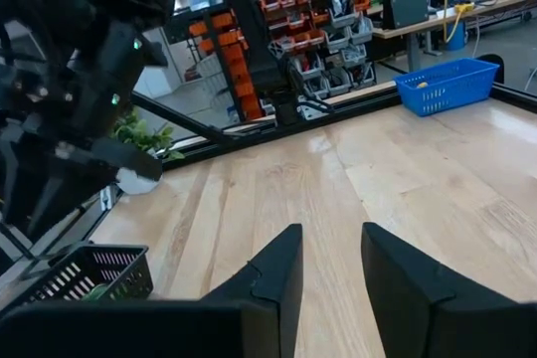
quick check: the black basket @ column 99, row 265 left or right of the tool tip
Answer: left
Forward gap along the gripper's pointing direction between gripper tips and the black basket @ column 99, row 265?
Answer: 22.2 centimetres
